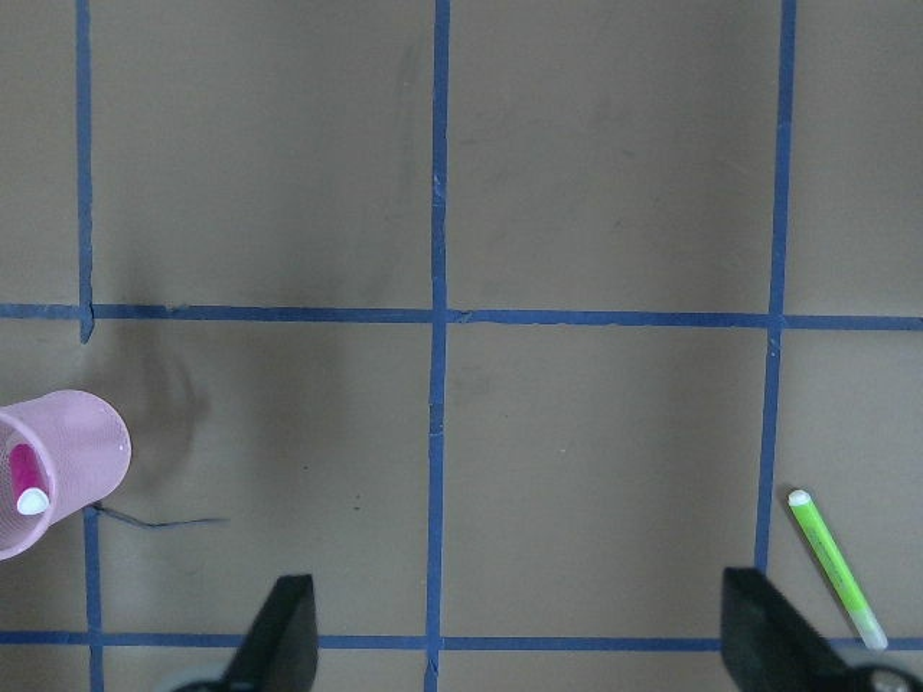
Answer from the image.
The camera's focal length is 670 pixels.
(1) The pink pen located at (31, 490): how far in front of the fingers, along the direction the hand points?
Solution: 19.9 cm.
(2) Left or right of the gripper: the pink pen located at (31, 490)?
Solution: Left.
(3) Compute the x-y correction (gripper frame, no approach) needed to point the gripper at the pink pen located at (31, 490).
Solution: Left by 24.9 cm and down by 4.4 cm.
